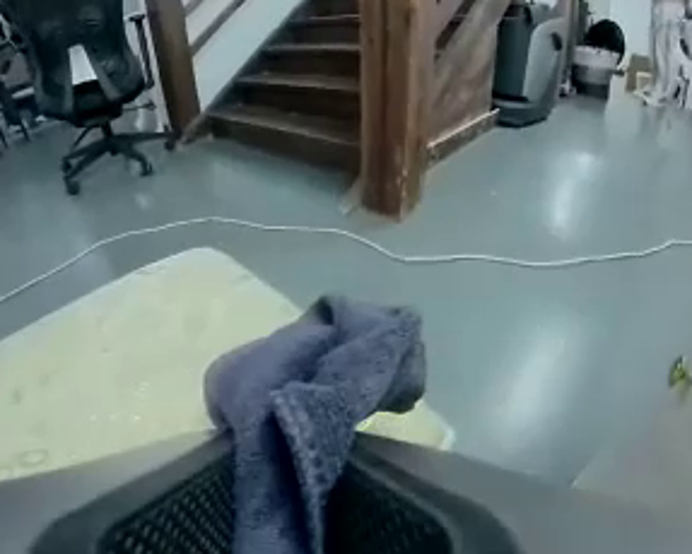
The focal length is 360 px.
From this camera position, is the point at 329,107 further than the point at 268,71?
No

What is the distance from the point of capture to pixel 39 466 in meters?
0.132

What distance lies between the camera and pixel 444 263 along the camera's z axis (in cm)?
98.9

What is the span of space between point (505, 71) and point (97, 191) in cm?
216.7

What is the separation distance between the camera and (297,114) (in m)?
1.700

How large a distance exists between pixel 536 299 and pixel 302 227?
0.685m

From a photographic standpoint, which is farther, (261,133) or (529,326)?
(261,133)

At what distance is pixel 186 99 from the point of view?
1763 mm

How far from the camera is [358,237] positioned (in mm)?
1090

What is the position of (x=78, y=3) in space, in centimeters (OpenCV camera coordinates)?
(-100.1, -108.1, 97.3)

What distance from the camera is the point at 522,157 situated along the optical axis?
1602 millimetres

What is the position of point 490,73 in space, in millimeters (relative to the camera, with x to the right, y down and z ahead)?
(757, -1002, 1685)

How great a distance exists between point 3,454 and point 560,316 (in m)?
0.967

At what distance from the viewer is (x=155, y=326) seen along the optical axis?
21.4 centimetres

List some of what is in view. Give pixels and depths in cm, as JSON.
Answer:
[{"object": "cloth", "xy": [307, 425], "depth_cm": 9.3}, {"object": "office chair", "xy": [92, 39], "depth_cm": 110.7}]

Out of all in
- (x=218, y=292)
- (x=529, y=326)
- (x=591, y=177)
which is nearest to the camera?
(x=218, y=292)

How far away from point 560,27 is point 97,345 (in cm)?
259.0

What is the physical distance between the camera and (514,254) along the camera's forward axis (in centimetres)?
101.7
